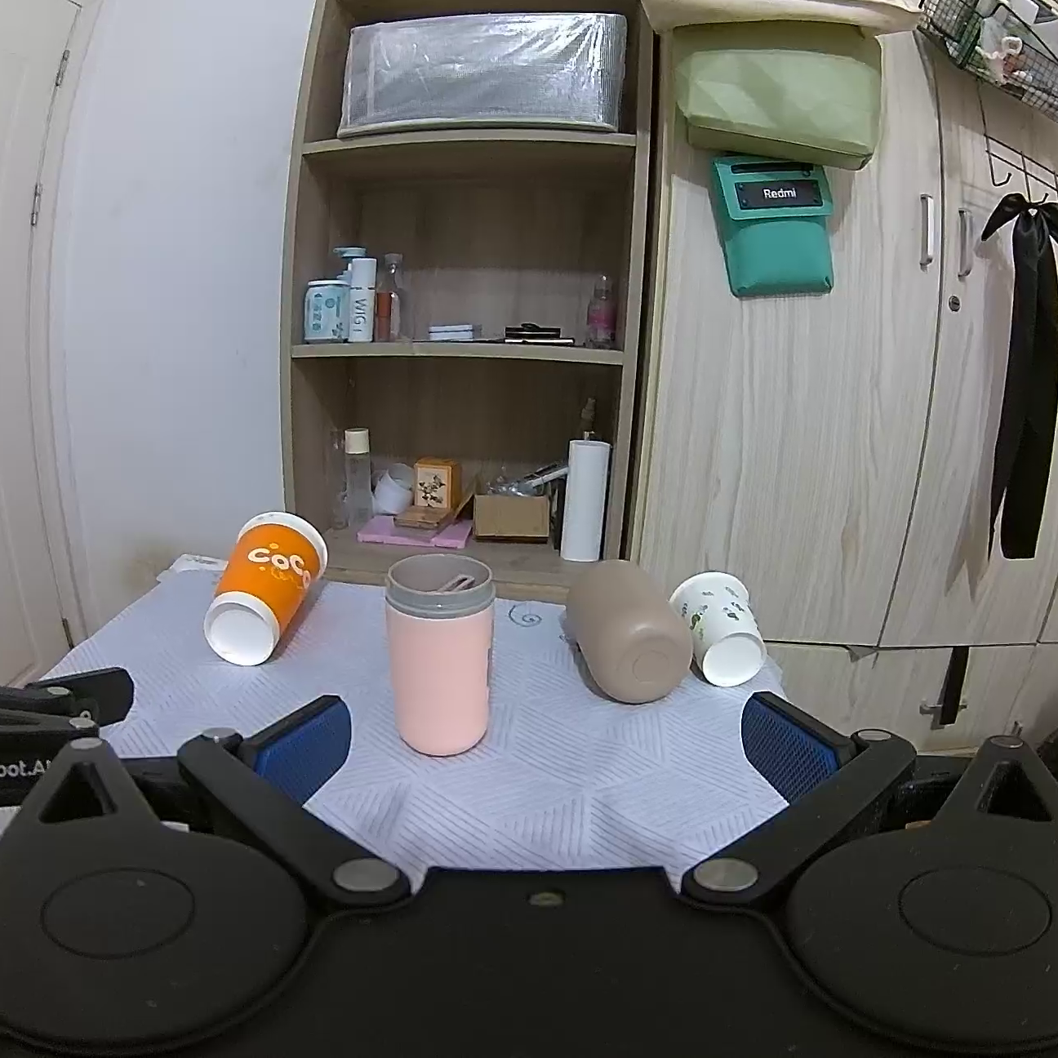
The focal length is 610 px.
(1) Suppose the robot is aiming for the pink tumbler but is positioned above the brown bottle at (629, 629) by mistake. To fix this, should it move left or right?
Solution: left
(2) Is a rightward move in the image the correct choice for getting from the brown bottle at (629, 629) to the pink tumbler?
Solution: no
